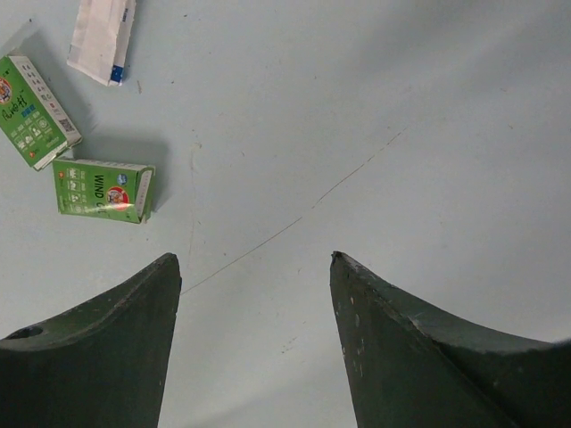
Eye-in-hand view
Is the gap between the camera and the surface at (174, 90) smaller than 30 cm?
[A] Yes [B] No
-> A
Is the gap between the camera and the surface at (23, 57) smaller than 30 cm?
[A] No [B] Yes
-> B
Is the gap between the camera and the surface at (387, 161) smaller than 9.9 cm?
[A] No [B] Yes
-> A
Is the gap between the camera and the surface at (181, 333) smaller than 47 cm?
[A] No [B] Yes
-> B
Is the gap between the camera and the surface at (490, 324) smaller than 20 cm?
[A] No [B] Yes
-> A
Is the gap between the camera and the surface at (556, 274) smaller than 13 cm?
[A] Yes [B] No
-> B
